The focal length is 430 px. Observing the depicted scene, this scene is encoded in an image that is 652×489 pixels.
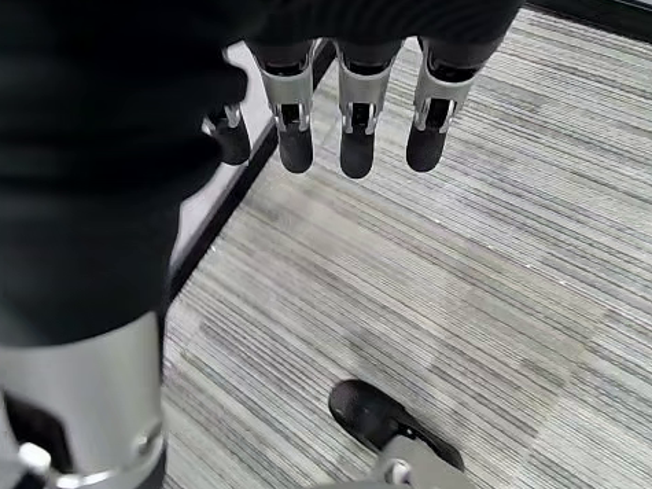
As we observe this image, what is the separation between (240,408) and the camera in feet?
2.11

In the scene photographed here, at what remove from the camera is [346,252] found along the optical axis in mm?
667

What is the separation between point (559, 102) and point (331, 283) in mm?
432

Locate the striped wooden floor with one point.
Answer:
(633, 261)

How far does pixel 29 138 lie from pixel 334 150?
0.69m

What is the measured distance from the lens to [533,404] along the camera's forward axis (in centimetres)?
53.3

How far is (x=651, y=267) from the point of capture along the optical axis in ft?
1.77

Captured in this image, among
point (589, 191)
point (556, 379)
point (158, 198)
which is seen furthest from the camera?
point (589, 191)

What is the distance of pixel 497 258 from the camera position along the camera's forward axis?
597 mm

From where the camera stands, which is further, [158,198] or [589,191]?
[589,191]

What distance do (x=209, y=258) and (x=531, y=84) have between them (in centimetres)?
58.3

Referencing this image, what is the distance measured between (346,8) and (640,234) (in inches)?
24.67

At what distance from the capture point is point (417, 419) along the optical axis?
566 mm

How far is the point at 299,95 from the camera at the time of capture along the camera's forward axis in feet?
0.50

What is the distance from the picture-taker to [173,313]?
725mm

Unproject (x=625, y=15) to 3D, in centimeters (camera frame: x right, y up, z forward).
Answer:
(43.2, 33.0, 62.2)

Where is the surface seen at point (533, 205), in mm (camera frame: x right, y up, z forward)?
(292, 55, 605)

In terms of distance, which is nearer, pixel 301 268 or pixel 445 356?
pixel 445 356
